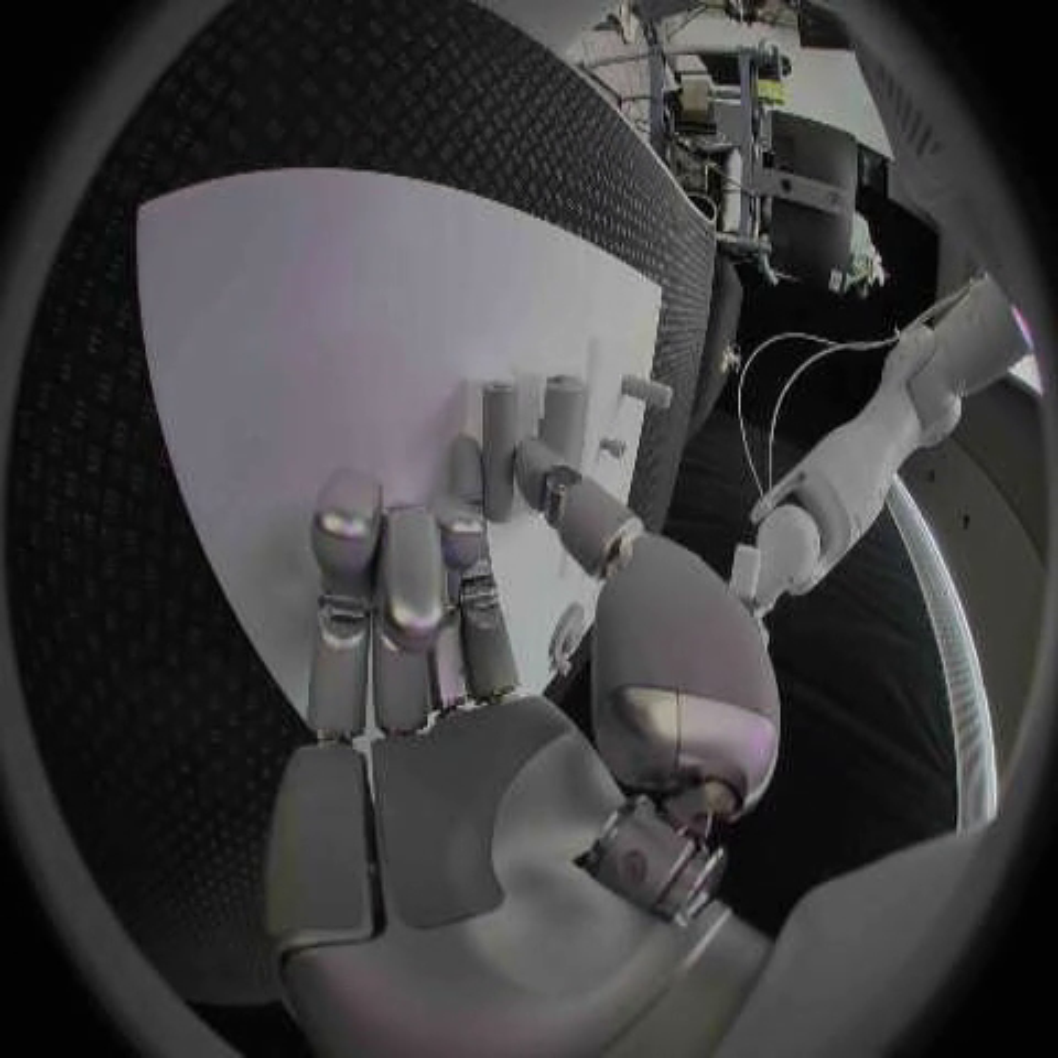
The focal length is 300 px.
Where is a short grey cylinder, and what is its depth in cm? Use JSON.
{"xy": [563, 419], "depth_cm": 14.2}
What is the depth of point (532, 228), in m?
0.118
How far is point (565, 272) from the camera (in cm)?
14.5
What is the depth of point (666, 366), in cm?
36.1
